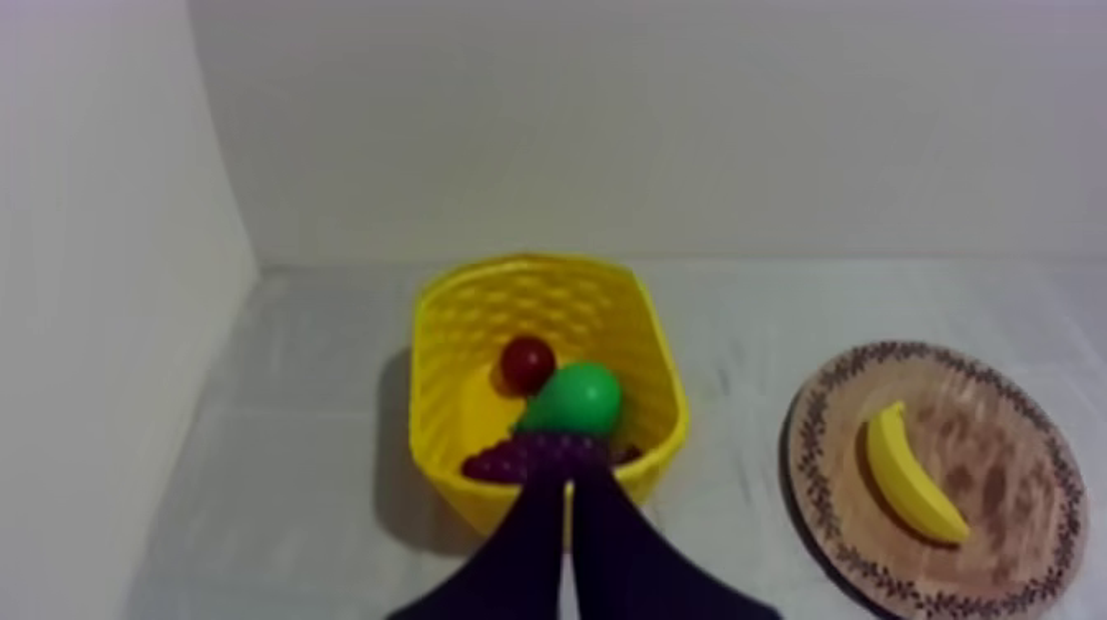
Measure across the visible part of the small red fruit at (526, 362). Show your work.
True size ≈ 5.0 cm
Endpoints: (506, 384), (546, 343)
Size in pixels = √((546 - 506)² + (384 - 343)²) = 57 px
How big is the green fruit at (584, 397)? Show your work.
True size ≈ 6.5 cm
Endpoints: (538, 395), (620, 400)
Size in pixels = √((620 - 538)² + (400 - 395)²) = 82 px
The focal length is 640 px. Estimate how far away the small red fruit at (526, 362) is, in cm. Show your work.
Depth = focal length · true size / size in pixels = 640 · 5.0 / 57 = 56.1 cm
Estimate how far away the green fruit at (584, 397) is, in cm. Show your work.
Depth = focal length · true size / size in pixels = 640 · 6.5 / 82 = 50.7 cm
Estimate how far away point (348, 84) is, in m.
0.601
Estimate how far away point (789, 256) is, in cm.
72.3
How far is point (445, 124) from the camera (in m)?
0.631
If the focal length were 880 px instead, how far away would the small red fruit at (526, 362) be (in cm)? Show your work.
Depth = focal length · true size / size in pixels = 880 · 5.0 / 57 = 77.2 cm
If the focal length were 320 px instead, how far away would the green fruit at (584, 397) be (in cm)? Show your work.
Depth = focal length · true size / size in pixels = 320 · 6.5 / 82 = 25.4 cm
